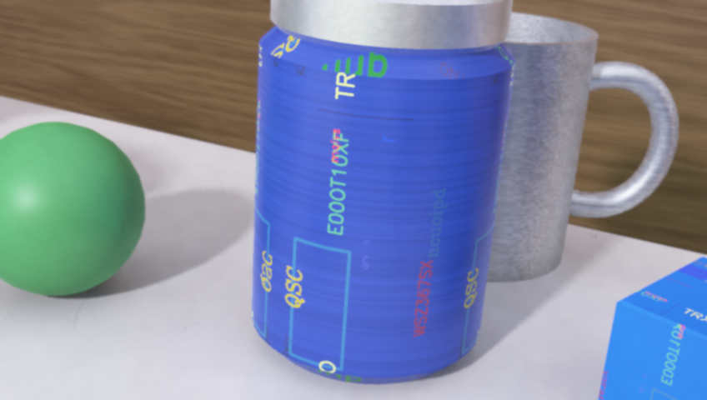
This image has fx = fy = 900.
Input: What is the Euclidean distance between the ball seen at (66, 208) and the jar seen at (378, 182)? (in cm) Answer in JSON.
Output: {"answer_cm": 10.0}
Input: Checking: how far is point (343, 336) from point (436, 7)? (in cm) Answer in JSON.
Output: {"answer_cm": 9.3}
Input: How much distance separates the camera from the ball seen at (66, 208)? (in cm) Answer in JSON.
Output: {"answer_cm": 27.1}
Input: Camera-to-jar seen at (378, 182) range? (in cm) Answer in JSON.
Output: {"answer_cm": 23.4}
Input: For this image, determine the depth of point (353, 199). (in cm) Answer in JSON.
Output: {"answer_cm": 23.7}
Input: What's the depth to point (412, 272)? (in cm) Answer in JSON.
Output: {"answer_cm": 24.5}
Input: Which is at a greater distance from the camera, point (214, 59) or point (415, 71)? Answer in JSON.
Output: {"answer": "point (214, 59)"}
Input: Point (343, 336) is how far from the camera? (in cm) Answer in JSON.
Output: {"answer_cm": 25.1}
